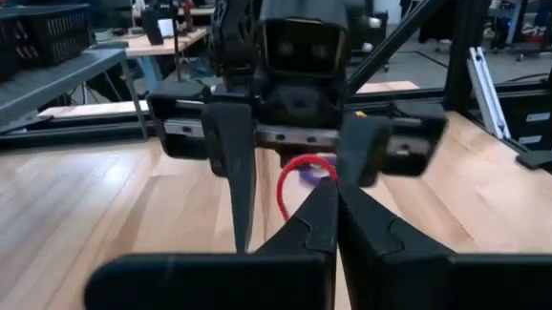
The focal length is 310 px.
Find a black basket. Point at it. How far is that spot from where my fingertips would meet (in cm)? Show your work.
Where the fingertips would meet: at (336, 195), depth ≈ 11.0 cm
Black basket: at (53, 28), depth ≈ 32.3 cm
Ahead = object depth − fingertip depth = 32.3 − 11.0 = 21.3 cm
Right of the fingertips ≈ -27.8 cm
Down from the fingertips ≈ -13.8 cm
Distance = √(ahead² + right² + down²) = √(21.3² + (-27.8)² + (-13.8)²) = 37.6 cm
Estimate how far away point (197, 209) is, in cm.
32.2
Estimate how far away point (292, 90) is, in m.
0.188
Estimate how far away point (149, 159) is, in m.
0.418
